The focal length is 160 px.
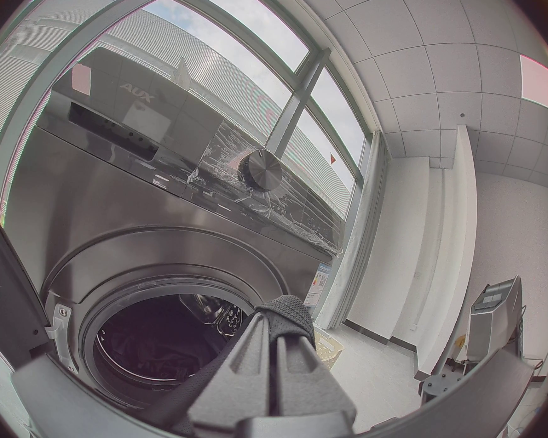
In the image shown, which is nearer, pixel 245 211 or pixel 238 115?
pixel 245 211

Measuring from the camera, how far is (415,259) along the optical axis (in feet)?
5.793

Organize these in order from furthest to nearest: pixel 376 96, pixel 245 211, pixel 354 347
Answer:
pixel 376 96
pixel 354 347
pixel 245 211

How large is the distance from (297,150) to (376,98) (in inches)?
61.16

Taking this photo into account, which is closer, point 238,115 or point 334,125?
point 238,115

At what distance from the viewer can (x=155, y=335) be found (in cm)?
29.6

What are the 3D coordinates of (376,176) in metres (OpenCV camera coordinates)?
(1.406, -0.594, 1.999)

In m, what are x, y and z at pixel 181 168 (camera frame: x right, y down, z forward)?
(-0.102, -0.056, 0.161)

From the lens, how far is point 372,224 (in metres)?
2.018

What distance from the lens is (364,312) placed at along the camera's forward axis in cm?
191.6

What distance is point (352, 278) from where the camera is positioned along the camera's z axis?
1799 millimetres

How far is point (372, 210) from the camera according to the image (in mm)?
1967

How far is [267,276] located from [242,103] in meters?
1.158

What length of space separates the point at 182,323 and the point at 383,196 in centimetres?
281.5

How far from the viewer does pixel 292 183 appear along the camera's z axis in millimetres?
277

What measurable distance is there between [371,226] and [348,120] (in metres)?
1.430

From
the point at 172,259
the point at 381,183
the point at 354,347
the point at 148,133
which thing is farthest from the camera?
the point at 381,183

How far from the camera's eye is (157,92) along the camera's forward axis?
0.132m

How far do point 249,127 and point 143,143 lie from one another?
41.84 inches

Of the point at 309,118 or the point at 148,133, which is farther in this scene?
the point at 309,118

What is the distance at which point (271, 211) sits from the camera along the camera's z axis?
0.243 metres

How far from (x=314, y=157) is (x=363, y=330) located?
230.2 cm

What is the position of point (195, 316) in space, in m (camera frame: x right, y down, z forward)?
(-0.261, 0.326, 0.459)
